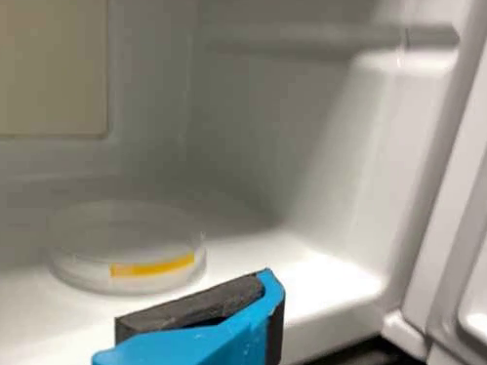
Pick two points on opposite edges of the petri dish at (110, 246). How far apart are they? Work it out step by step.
True size ≈ 8.8 cm
Edges: (47, 246), (203, 246)
Apparent size = 203 - 47 = 156 px
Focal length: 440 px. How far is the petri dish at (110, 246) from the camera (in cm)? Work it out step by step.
Distance from the camera = focal length * true size / apparent size = 440 * 8.8 / 156 = 24.8 cm
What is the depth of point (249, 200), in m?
0.379
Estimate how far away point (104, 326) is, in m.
0.212
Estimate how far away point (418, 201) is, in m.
0.248
